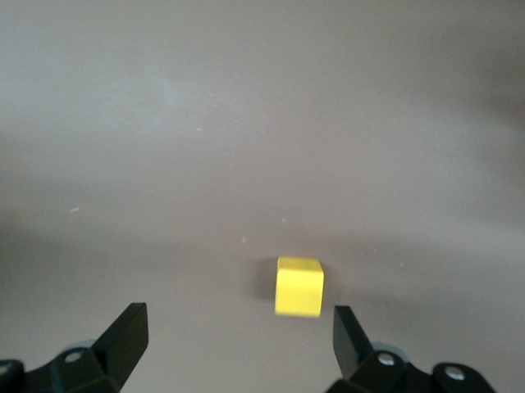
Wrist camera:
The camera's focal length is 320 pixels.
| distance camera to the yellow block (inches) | 13.2 |
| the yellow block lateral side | right |
